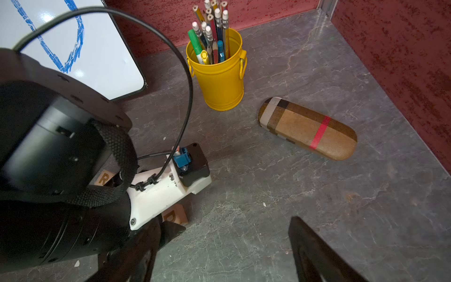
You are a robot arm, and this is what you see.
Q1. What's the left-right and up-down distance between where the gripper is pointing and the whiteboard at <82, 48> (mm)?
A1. left: 255 millimetres, then up: 95 millimetres

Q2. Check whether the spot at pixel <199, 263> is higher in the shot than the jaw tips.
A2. no

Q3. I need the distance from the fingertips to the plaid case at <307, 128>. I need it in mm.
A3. 225 millimetres

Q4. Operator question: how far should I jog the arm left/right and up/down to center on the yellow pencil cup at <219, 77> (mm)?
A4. left: 7 millimetres, then up: 53 millimetres

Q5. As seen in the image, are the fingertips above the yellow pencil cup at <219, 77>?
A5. no

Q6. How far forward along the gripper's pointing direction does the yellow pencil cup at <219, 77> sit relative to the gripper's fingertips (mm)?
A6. 220 millimetres

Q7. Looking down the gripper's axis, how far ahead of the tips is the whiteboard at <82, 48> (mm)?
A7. 256 millimetres

